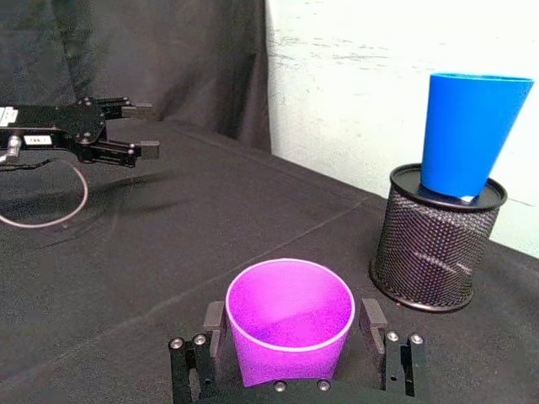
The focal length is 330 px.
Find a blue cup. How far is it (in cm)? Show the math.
Location: (474, 109)
Endpoints: (470, 197), (482, 76)
Span in pixels = sqrt((482 - 470)^2 + (197 - 76)^2) = 122 px
True span: about 8.4 cm
Distance = focal length * true span / span in pixels = 330 * 8.4 / 122 = 22.7 cm
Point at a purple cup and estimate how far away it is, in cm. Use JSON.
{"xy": [290, 309], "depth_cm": 17.5}
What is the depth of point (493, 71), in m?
0.536
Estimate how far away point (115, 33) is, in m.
0.718
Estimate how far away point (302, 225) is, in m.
0.388
